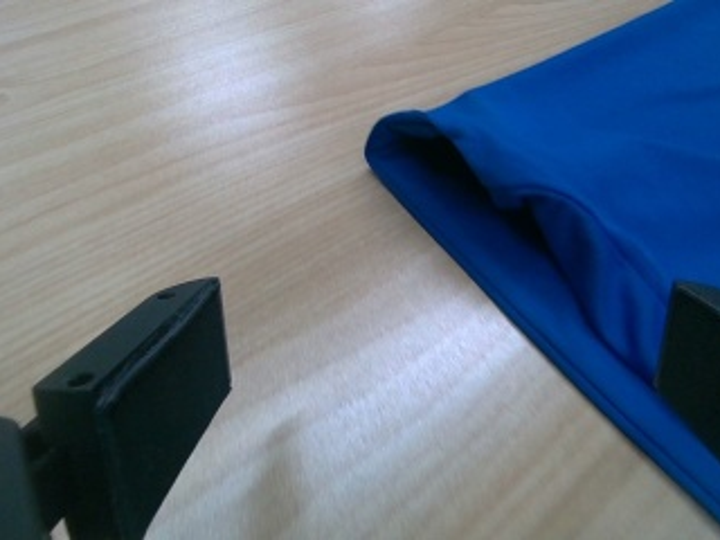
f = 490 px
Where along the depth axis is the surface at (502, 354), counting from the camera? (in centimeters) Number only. 13.7
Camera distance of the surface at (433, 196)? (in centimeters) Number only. 16.9
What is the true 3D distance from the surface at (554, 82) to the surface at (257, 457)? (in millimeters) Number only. 185
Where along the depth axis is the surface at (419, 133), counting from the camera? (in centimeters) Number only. 17.0
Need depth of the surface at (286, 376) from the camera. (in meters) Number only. 0.137
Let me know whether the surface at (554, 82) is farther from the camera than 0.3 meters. no
